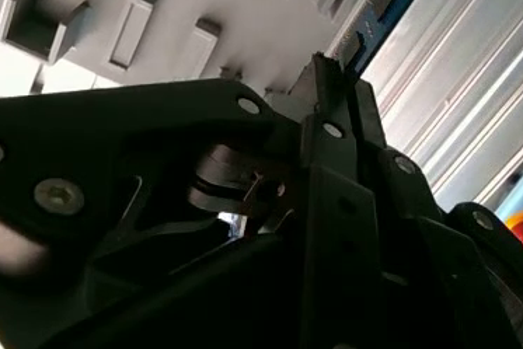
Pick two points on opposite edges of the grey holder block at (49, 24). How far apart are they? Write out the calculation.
True size ~ 4.6 cm
Opposite edges: (9, 5), (77, 38)
Apparent size = sqrt((77 - 9)**2 + (38 - 5)**2) = 76 px
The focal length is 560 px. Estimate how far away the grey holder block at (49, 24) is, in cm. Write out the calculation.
Depth = focal length * true size / apparent size = 560 * 4.6 / 76 = 33.9 cm
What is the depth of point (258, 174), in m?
0.12
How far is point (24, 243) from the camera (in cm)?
7.0
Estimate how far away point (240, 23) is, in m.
0.39
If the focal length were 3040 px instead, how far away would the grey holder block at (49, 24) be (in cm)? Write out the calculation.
Depth = focal length * true size / apparent size = 3040 * 4.6 / 76 = 184.0 cm
